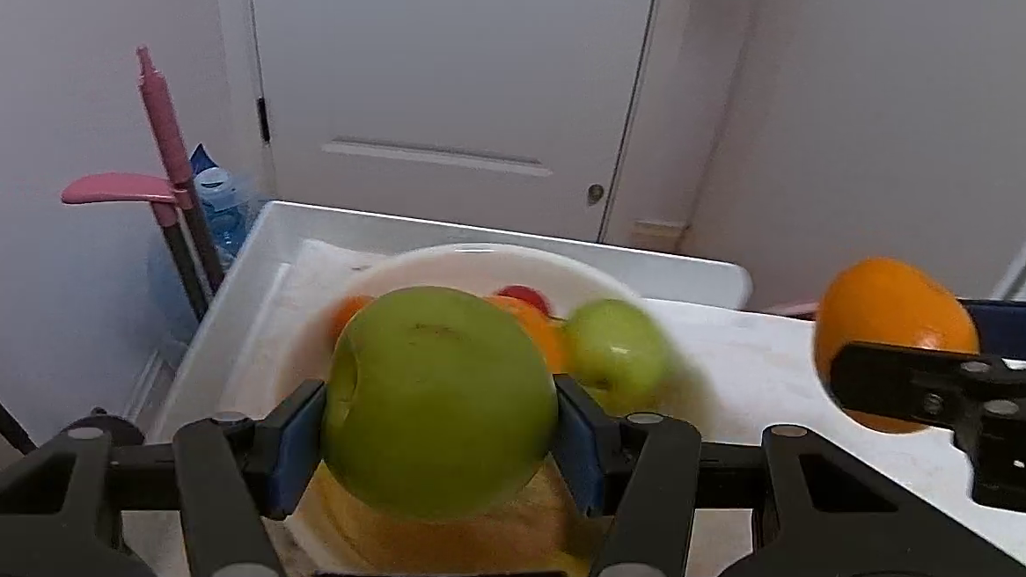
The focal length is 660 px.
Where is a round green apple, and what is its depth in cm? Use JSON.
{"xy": [440, 397], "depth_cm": 11.7}
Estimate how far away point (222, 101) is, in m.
1.28
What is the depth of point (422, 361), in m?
0.12
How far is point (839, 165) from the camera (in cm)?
71.8
